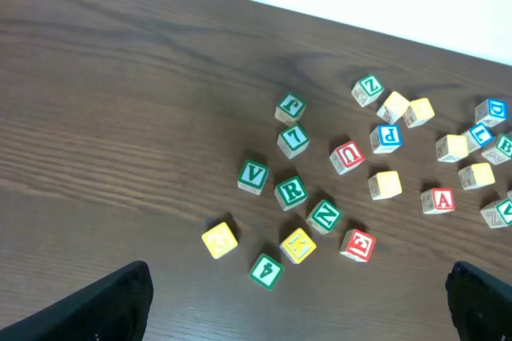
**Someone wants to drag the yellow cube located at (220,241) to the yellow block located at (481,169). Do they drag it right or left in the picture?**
right

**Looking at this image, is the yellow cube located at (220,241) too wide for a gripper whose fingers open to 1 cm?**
yes

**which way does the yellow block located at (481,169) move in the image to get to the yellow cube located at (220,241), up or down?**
down

